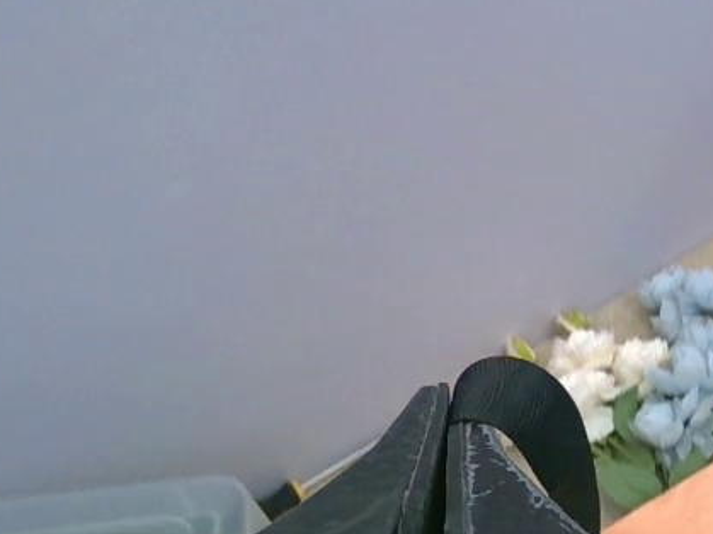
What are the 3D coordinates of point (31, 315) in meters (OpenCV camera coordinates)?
(-0.163, 0.025, 0.410)

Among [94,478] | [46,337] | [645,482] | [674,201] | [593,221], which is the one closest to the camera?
[46,337]

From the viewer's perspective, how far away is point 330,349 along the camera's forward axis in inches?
21.43

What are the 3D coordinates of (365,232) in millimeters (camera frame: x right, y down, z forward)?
(8, -23, 497)

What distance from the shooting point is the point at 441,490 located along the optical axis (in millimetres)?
99

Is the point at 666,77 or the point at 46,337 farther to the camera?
the point at 666,77

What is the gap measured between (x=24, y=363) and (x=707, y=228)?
0.64m

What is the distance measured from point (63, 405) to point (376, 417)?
9.77 inches

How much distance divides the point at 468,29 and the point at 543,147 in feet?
0.43

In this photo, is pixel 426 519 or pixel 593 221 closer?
pixel 426 519

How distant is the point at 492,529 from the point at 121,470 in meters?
0.47

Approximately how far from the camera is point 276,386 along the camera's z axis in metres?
0.54

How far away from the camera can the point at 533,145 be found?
53.2cm

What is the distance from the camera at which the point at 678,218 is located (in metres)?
0.70

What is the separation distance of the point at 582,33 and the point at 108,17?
0.31 meters

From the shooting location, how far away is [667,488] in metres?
0.54

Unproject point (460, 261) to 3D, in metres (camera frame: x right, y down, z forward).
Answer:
(0.081, -0.005, 0.564)

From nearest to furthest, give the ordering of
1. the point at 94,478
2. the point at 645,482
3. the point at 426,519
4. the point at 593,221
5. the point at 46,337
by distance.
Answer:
1. the point at 426,519
2. the point at 46,337
3. the point at 94,478
4. the point at 645,482
5. the point at 593,221

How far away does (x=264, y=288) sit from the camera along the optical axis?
1.578 feet

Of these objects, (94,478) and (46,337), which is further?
(94,478)

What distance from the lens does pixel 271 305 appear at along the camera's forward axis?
490 millimetres

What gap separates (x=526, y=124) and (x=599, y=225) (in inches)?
6.53

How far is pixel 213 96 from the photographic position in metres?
0.39
